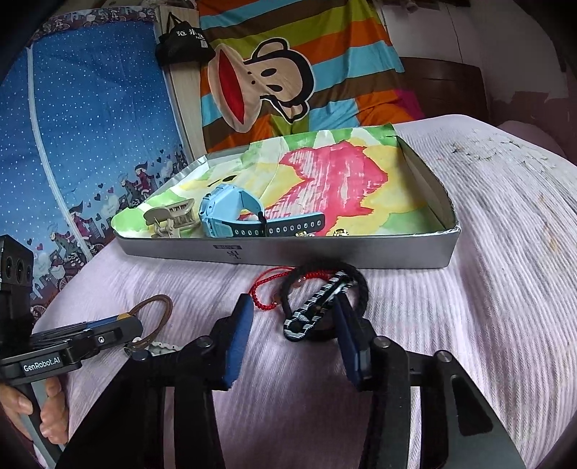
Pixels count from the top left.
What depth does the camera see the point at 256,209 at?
20.0 centimetres, roughly.
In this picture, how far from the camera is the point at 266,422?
Roughly 8.1 centimetres from the viewpoint.
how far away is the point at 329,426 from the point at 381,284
About 8.8 centimetres apart.
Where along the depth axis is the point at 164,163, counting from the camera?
90.8 centimetres, roughly.
